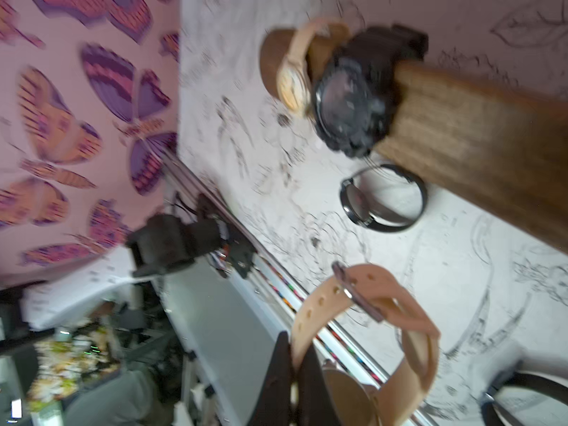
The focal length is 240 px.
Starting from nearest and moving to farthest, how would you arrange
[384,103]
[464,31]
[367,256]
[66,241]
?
1. [384,103]
2. [464,31]
3. [367,256]
4. [66,241]

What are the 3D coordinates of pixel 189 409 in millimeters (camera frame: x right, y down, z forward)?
(-318, 617, 833)

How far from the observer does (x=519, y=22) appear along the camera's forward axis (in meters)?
0.145

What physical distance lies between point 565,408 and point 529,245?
0.110 meters

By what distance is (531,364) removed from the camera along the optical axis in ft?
0.564

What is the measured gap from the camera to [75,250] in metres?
0.630

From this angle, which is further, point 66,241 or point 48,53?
point 66,241

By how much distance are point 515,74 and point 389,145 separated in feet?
0.331

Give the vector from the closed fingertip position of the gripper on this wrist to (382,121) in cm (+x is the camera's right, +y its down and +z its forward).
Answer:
(5.0, -9.6, 3.4)

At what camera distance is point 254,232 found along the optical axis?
40.7 cm

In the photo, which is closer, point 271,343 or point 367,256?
point 367,256

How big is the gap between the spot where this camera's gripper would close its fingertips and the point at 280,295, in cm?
30.0

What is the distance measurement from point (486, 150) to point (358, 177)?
0.466 ft

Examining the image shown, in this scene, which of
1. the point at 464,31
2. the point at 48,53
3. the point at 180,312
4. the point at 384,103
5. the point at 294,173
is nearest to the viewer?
the point at 384,103

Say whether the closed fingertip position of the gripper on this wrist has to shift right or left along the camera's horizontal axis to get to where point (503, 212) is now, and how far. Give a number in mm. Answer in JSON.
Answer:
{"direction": "right", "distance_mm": 100}

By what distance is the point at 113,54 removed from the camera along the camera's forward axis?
48.8 centimetres

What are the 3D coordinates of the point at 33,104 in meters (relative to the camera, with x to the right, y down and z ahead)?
(-0.460, -0.187, 0.454)

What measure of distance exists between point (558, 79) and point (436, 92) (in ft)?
0.318

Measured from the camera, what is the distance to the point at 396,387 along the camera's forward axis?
97 millimetres

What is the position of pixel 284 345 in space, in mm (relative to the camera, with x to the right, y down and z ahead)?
(0, 43, 85)

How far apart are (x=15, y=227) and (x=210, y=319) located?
1.481 ft

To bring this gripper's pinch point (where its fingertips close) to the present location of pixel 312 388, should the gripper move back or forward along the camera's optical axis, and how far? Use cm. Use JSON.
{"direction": "back", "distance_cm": 2.9}

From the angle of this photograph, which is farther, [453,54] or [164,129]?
[164,129]

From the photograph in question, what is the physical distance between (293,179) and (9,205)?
0.598 meters

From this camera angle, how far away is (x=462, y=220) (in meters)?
0.187

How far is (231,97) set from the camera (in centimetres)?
38.3

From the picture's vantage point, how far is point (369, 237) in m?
0.250
